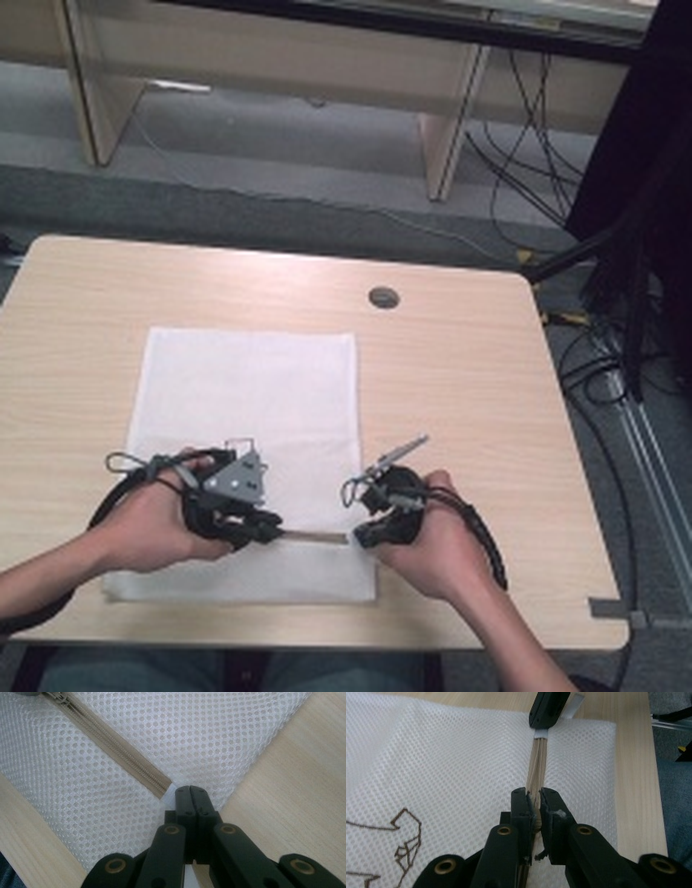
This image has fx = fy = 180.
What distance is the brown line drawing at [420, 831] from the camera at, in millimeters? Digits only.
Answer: 135
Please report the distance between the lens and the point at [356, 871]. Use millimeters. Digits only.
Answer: 122
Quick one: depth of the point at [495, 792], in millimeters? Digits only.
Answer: 149
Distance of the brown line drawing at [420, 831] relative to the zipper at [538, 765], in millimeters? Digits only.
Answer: 109
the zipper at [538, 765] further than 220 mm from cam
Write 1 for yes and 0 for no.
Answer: 0
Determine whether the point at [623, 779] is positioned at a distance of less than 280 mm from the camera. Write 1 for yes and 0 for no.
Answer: 1
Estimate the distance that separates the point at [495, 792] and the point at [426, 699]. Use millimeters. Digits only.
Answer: 151
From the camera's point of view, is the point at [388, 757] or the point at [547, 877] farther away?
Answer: point at [388, 757]
